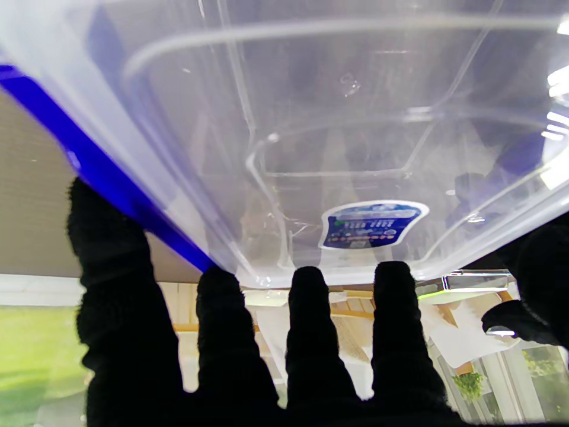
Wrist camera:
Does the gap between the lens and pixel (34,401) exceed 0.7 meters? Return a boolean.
false
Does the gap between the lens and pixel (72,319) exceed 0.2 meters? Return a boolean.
true
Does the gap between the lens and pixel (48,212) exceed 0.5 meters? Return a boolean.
false
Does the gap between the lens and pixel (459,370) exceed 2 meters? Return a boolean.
false
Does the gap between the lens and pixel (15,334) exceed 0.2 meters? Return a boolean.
true
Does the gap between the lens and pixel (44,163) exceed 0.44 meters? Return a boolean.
false
